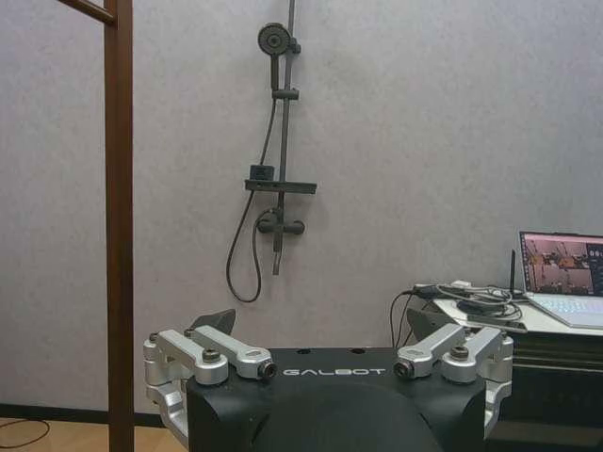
Q: Report the depth value at the spot at 547,54. Measure in meters. No need to be exact.
A: 1.5 m
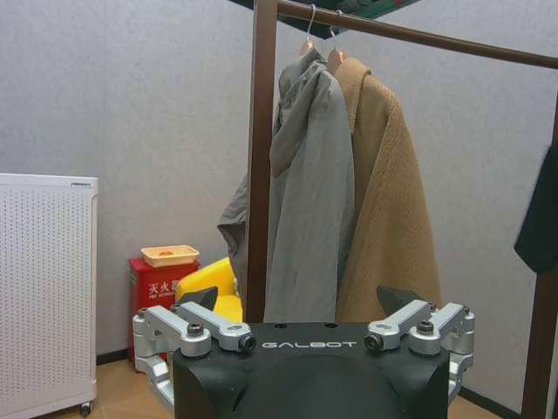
Q: Report the depth value at the spot at 44,251. Measure in meters. No need to be exact.
A: 1.4 m
